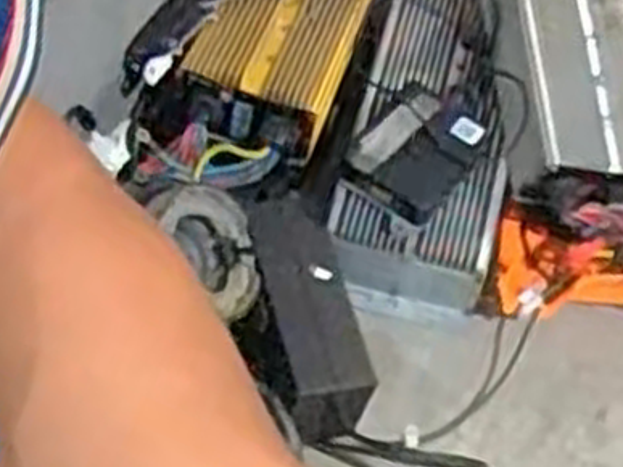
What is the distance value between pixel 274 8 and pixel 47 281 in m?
0.738

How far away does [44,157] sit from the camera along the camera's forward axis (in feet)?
1.141

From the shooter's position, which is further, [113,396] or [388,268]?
[388,268]

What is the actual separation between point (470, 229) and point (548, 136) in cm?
10.9

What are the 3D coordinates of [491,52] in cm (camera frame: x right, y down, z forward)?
(15.7, -15.7, 105.3)

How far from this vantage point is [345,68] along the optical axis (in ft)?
3.430

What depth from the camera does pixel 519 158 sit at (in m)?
1.012

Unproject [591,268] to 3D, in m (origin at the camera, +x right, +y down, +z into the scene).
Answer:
(0.228, 0.028, 0.978)

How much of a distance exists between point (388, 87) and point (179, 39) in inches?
7.08

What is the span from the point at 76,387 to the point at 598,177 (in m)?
0.749

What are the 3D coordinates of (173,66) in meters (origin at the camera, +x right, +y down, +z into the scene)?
(-0.112, -0.135, 0.994)

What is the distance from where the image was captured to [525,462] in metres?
0.969

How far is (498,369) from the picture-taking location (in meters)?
1.014

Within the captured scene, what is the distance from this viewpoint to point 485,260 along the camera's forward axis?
1008 mm

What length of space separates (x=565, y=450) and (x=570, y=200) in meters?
0.205

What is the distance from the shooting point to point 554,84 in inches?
40.75

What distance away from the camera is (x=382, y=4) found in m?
1.117

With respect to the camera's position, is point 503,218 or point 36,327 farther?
point 503,218

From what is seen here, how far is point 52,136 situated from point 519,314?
699 millimetres

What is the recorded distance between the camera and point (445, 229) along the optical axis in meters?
0.978

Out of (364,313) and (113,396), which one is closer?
(113,396)
